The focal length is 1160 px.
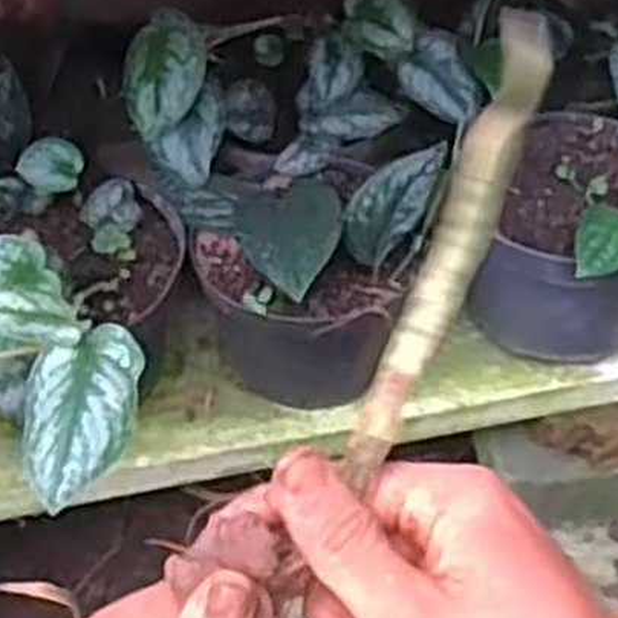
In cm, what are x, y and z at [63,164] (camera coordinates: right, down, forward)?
(-16.9, -10.0, 78.8)

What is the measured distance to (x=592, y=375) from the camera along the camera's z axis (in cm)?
91.3

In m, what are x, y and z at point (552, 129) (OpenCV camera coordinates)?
(0.191, -0.141, 0.901)

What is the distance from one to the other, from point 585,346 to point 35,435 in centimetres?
40.9

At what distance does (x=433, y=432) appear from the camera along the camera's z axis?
88.7cm

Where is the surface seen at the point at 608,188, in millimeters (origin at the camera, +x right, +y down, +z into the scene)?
(224, -90, 866)

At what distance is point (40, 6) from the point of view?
1099 mm

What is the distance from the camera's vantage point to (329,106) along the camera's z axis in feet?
2.974

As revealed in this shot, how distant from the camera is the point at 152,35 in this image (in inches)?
32.68

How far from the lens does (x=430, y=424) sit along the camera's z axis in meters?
0.882

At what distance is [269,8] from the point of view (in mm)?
1112

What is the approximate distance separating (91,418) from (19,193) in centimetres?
25.8

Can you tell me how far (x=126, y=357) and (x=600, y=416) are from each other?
42.7 centimetres

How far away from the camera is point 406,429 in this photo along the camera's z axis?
0.889 meters

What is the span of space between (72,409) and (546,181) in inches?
16.87

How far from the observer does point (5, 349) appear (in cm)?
69.6
